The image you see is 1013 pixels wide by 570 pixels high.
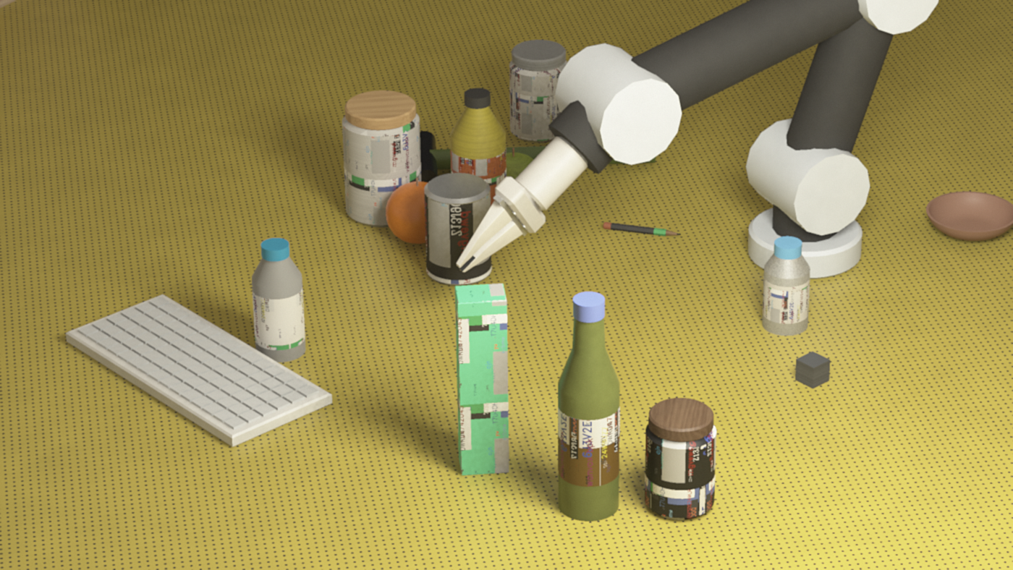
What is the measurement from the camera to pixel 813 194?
3.24 m

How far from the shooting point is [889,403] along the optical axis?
3039mm

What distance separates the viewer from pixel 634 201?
11.364 ft

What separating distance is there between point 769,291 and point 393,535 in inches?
22.22

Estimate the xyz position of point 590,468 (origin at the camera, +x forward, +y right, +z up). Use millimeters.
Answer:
(2818, 81, -178)

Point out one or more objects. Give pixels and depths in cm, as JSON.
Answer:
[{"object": "box", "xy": [482, 378], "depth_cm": 287.3}]

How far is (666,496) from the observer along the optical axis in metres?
2.83

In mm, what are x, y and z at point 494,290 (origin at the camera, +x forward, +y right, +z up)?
(2853, -12, -5)

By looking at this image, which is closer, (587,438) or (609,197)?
(587,438)

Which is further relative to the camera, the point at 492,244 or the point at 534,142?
the point at 534,142

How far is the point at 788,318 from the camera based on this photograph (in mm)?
3160

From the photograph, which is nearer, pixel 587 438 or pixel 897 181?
pixel 587 438

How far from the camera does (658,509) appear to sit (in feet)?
9.33

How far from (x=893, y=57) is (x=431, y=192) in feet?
2.81

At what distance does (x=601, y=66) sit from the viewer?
10.264 feet

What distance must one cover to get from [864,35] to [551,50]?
1.678 feet

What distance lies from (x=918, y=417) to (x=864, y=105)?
405 millimetres

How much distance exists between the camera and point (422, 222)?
3333mm
